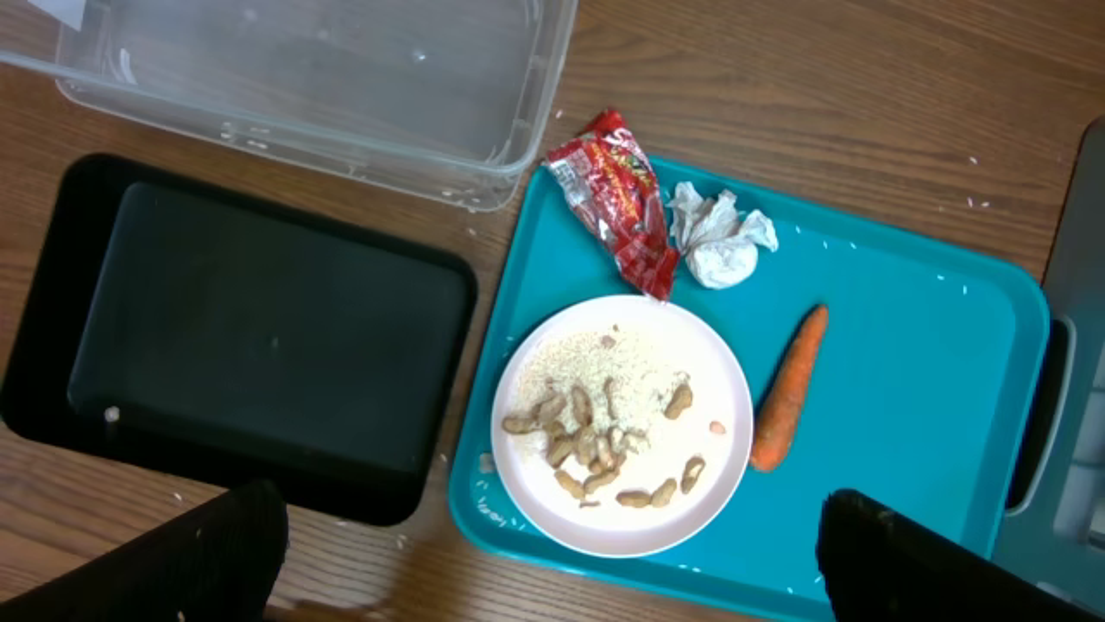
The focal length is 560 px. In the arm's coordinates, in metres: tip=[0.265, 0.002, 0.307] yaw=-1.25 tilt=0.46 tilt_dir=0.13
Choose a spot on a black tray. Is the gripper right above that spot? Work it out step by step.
Black tray: pixel (244, 322)
Where the gripper would land: (511, 360)
Offset right in the picture: about -0.188 m
Offset up in the picture: about 0.024 m
Picture right, in the arm's axes = (cos(yaw), sin(yaw)) = (cos(-1.25), sin(-1.25)) = (0.315, -0.949)
Picture up, in the arm's axes = (-sin(yaw), cos(yaw)) = (0.949, 0.315)
Move = offset right * picture right + offset up * picture up = -0.188 * (0.315, -0.949) + 0.024 * (0.949, 0.315) = (-0.036, 0.186) m
Target = tip + move = (0.265, 0.002) + (-0.036, 0.186) = (0.229, 0.188) m
Distance to move = sqrt((-0.036)^2 + 0.186^2) = 0.189 m
Lined up (within 0.02 m)? 0.189 >= 0.02, so no
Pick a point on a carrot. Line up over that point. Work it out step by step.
Carrot: pixel (777, 424)
Where the gripper would land: (511, 360)
Offset right in the picture: about 0.188 m
Offset up in the picture: about -0.044 m
Picture right, in the arm's axes = (cos(yaw), sin(yaw)) = (cos(-1.25), sin(-1.25)) = (0.315, -0.949)
Picture up, in the arm's axes = (-sin(yaw), cos(yaw)) = (0.949, 0.315)
Move = offset right * picture right + offset up * picture up = 0.188 * (0.315, -0.949) + (-0.044) * (0.949, 0.315) = (0.017, -0.192) m
Target = tip + move = (0.265, 0.002) + (0.017, -0.192) = (0.282, -0.190) m
Distance to move = sqrt(0.017^2 + (-0.192)^2) = 0.193 m
Lined up before the move (within 0.02 m)? 0.193 >= 0.02, so no
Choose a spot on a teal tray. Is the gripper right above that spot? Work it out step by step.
Teal tray: pixel (922, 386)
Where the gripper would land: (511, 360)
Offset right in the picture: about 0.318 m
Offset up in the picture: about -0.022 m
Picture right, in the arm's axes = (cos(yaw), sin(yaw)) = (cos(-1.25), sin(-1.25)) = (0.315, -0.949)
Picture up, in the arm's axes = (-sin(yaw), cos(yaw)) = (0.949, 0.315)
Move = offset right * picture right + offset up * picture up = 0.318 * (0.315, -0.949) + (-0.022) * (0.949, 0.315) = (0.079, -0.309) m
Target = tip + move = (0.265, 0.002) + (0.079, -0.309) = (0.344, -0.307) m
Distance to move = sqrt(0.079^2 + (-0.309)^2) = 0.319 m
Lined up (within 0.02 m)? 0.319 >= 0.02, so no
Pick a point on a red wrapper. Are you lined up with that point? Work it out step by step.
Red wrapper: pixel (599, 166)
Where the gripper would land: (511, 360)
Offset right in the picture: about 0.059 m
Offset up in the picture: about 0.133 m
Picture right, in the arm's axes = (cos(yaw), sin(yaw)) = (cos(-1.25), sin(-1.25)) = (0.315, -0.949)
Picture up, in the arm's axes = (-sin(yaw), cos(yaw)) = (0.949, 0.315)
Move = offset right * picture right + offset up * picture up = 0.059 * (0.315, -0.949) + 0.133 * (0.949, 0.315) = (0.145, -0.014) m
Target = tip + move = (0.265, 0.002) + (0.145, -0.014) = (0.410, -0.012) m
Distance to move = sqrt(0.145^2 + (-0.014)^2) = 0.146 m
Lined up (within 0.02 m)? 0.146 >= 0.02, so no
